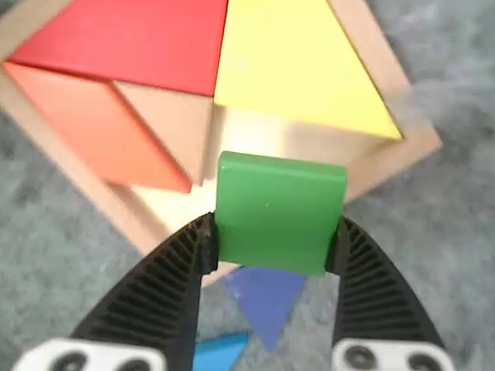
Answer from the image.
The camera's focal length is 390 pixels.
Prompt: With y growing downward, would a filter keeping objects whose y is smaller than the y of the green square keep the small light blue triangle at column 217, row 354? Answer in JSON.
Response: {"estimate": "no"}

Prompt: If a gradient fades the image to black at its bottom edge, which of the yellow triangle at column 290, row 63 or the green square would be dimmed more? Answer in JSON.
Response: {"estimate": "the green square"}

